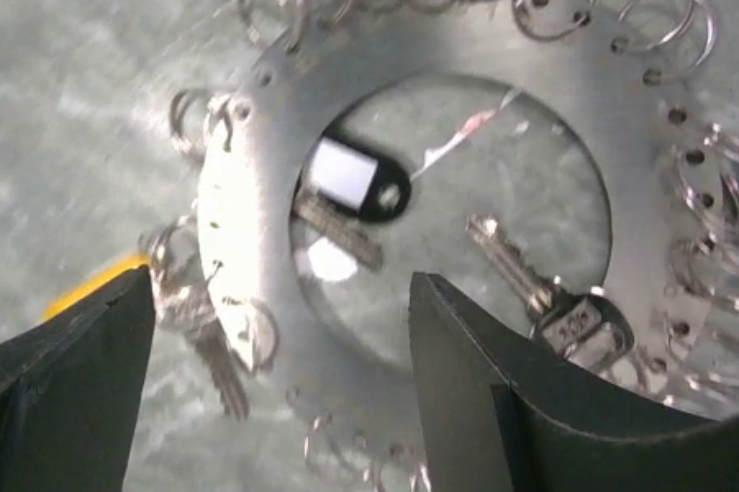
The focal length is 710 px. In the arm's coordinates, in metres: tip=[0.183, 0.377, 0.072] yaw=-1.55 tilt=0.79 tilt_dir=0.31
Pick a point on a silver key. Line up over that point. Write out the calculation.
Silver key: at (313, 209)
Spot straight below the gripper: (348, 238)
Gap right in the picture ≈ -0.011 m
Gap up in the picture ≈ 0.008 m
Picture right, in the arm's axes = (cos(yaw), sin(yaw)) = (cos(-1.55), sin(-1.55)) = (0.021, -1.000)
Picture up, in the arm's axes = (-sin(yaw), cos(yaw)) = (1.000, 0.021)
Move = gap right × picture right + gap up × picture up = -0.011 × (0.021, -1.000) + 0.008 × (1.000, 0.021) = (0.008, 0.011) m
Goal = tip + move = (0.183, 0.377) + (0.008, 0.011) = (0.191, 0.388) m
Distance to move = √(0.008² + 0.011²) = 0.014 m
Already lined up (within 0.02 m)? 0.014 < 0.02, so yes
